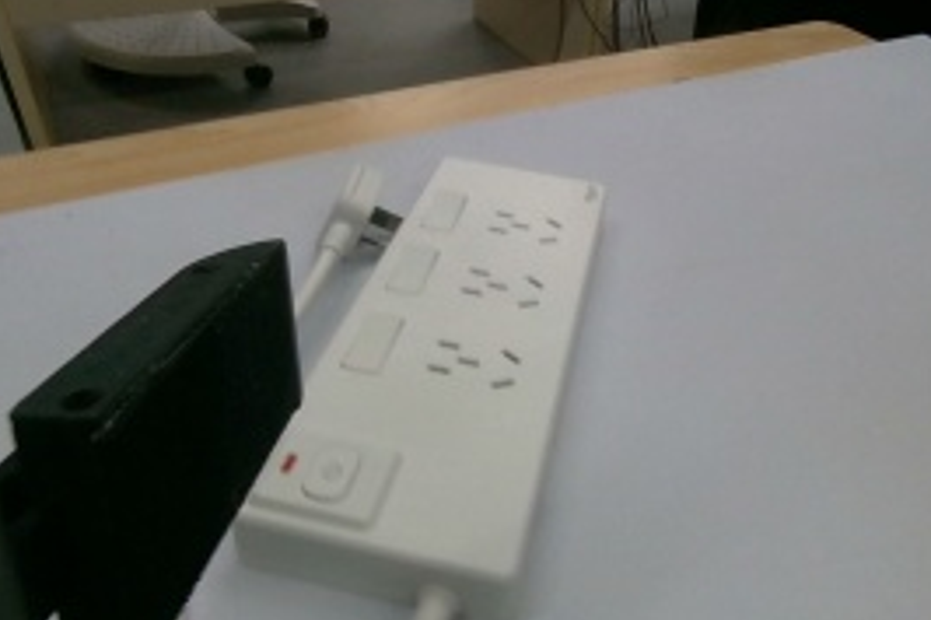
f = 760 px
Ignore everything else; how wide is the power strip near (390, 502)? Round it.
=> 9 centimetres.
